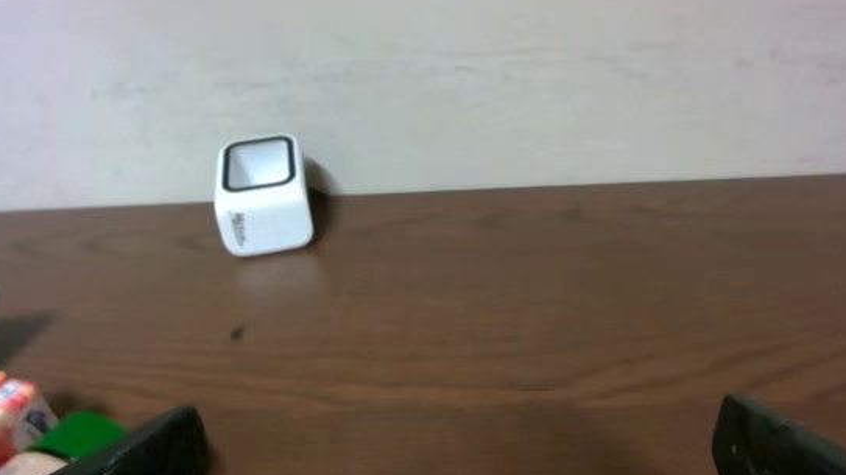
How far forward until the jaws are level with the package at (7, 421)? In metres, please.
~0.139 metres

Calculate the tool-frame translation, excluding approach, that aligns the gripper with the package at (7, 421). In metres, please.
left 0.243 metres, then down 0.122 metres

